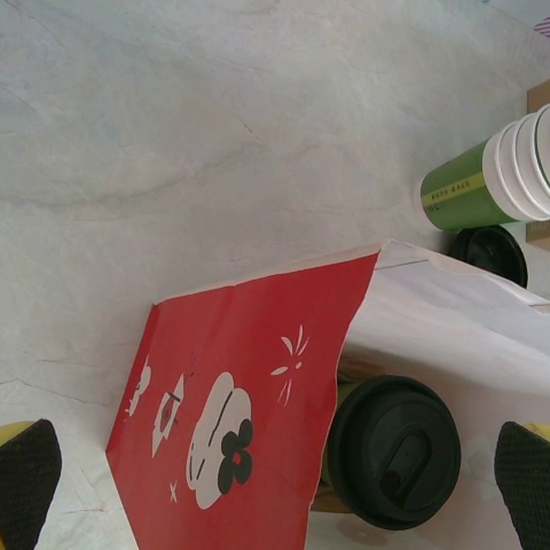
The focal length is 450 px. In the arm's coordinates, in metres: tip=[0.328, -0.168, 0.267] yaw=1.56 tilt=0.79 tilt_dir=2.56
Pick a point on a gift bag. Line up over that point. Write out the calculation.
Gift bag: pixel (225, 395)
Where the gripper would land: (105, 388)
Gap right in the image ≈ 0.011 m
Gap up in the image ≈ 0.006 m
Image right, in the arm's axes = (cos(yaw), sin(yaw)) = (cos(1.56), sin(1.56)) = (0.011, 1.000)
Image up, in the arm's axes = (-sin(yaw), cos(yaw)) = (-1.000, 0.011)
Move = gap right × image right + gap up × image up = 0.011 × (0.011, 1.000) + 0.006 × (-1.000, 0.011) = (-0.006, 0.011) m
Goal = tip + move = (0.328, -0.168) + (-0.006, 0.011) = (0.322, -0.157) m
Length of the move = √((-0.006)² + 0.011²) = 0.013 m
Lined up to begin with (within 0.02 m)? 0.013 < 0.02, so yes
